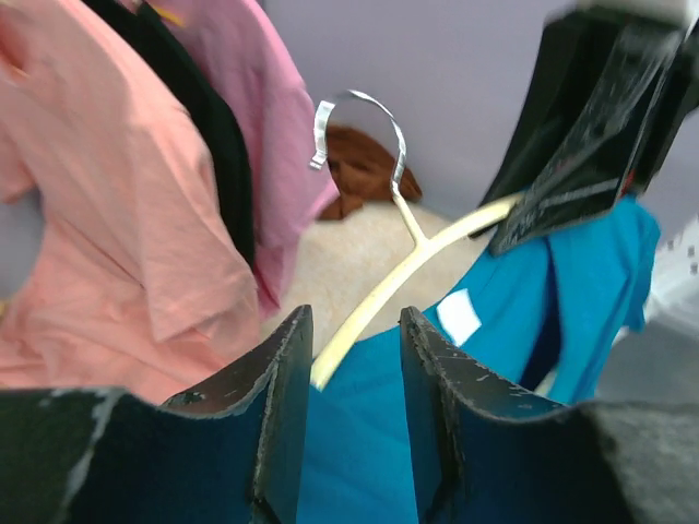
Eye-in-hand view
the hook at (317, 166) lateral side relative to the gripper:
left
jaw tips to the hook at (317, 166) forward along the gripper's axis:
35cm
